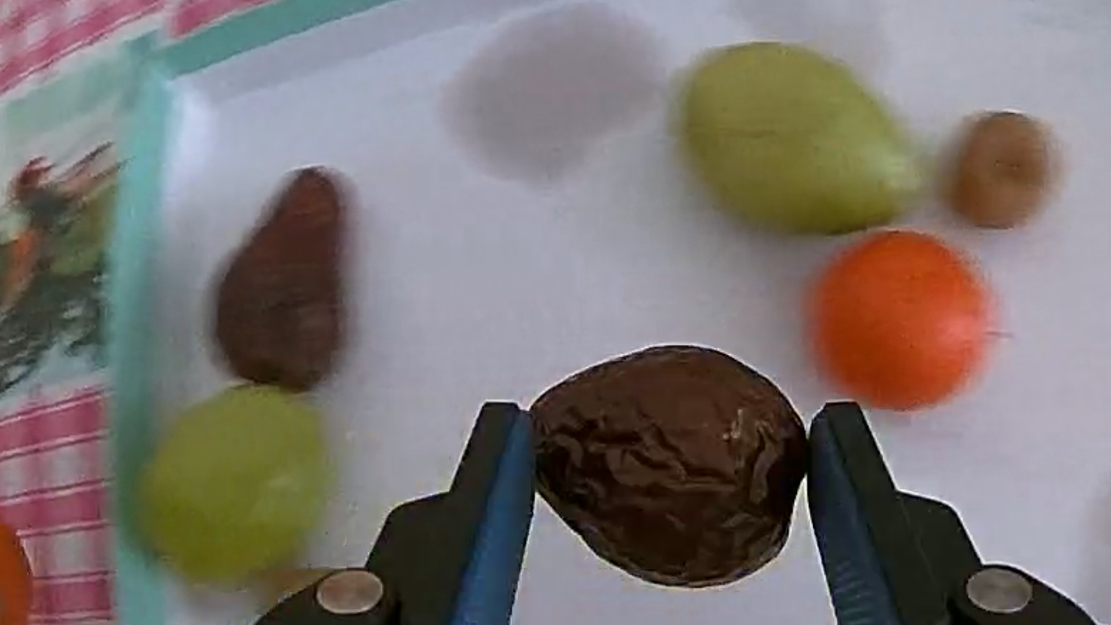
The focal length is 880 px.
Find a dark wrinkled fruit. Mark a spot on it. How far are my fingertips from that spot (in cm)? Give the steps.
Where the fingertips would meet: pixel (669, 445), depth ≈ 12.9 cm
Dark wrinkled fruit: pixel (669, 455), depth ≈ 10.5 cm
Forward = object depth - fingertip depth = 10.5 - 12.9 = -2.4 cm
Right of the fingertips ≈ 0.0 cm
Down from the fingertips ≈ -0.5 cm
Total distance = sqrt(forward^2 + right^2 + down^2) = sqrt((-2.4)^2 + 0.0^2 + (-0.5)^2) = 2.5 cm
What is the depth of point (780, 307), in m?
0.191
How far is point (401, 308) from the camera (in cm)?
20.6
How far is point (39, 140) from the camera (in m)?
0.256
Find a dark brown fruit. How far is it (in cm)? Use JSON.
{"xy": [281, 307], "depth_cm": 18.2}
